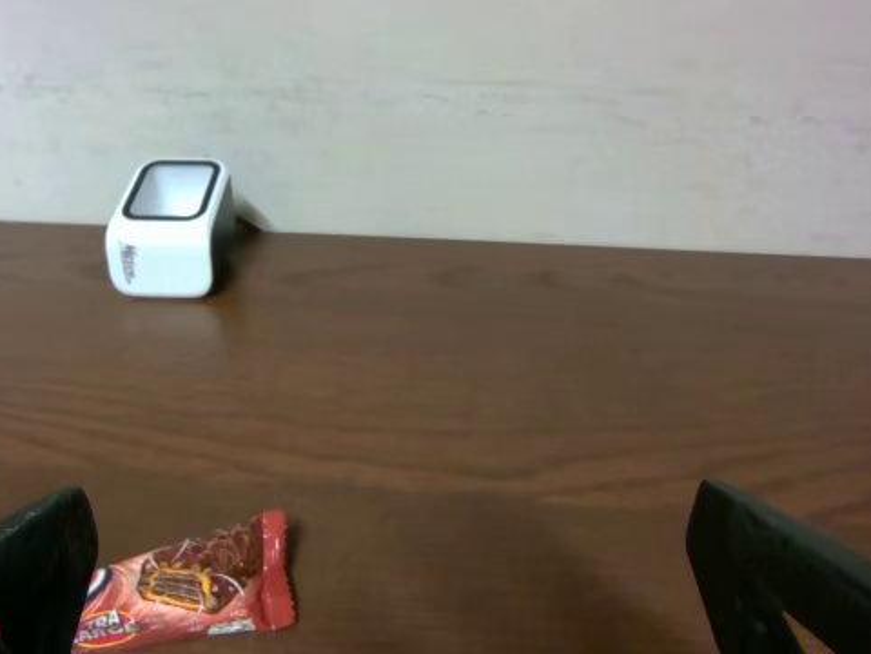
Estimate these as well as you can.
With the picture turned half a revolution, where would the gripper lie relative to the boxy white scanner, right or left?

Left.

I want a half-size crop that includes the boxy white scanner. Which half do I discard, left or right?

Right.

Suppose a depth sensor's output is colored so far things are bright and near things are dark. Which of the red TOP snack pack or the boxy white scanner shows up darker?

The red TOP snack pack.

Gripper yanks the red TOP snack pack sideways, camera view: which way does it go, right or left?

Right.

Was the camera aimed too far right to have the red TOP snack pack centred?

Yes.

